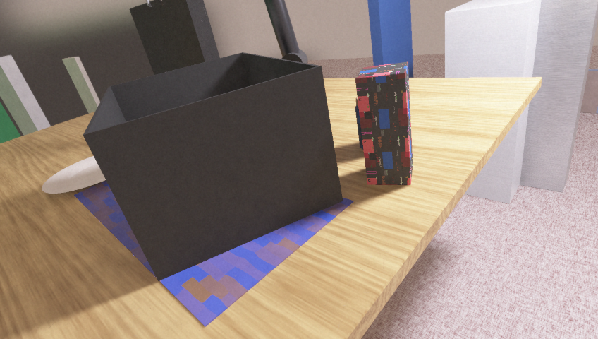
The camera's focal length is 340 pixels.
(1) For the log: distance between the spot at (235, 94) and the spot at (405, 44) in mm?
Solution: 1723
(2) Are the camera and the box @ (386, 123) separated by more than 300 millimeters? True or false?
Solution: True.
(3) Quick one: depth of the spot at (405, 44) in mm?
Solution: 1888
